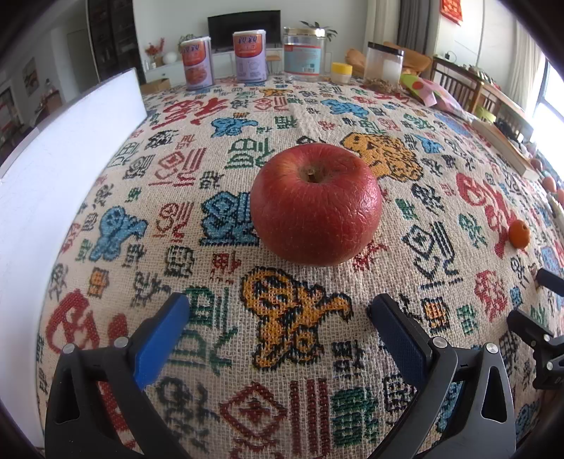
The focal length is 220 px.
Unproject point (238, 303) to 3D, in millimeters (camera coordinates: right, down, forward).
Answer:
(-22, 38, 114)

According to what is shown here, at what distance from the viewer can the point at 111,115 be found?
19.9 centimetres

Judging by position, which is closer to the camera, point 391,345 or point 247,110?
point 391,345

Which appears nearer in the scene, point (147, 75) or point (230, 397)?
point (230, 397)

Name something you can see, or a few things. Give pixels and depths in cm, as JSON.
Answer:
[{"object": "red apple", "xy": [316, 204], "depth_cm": 8.7}]

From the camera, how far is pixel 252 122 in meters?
0.244

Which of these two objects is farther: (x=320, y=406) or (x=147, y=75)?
(x=147, y=75)

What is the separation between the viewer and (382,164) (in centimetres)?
19.1

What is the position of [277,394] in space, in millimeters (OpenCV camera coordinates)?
(-1, 77, 84)

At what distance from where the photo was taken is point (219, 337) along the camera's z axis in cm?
10.2

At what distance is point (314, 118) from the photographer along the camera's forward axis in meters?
0.251

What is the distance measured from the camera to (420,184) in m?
0.176

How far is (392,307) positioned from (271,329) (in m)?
0.061

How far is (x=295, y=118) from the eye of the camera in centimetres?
24.7

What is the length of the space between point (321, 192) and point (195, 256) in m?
0.089

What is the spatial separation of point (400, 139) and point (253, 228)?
0.718 ft

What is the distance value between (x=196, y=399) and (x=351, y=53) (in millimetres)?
2299

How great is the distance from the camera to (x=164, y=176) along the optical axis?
18.3 centimetres
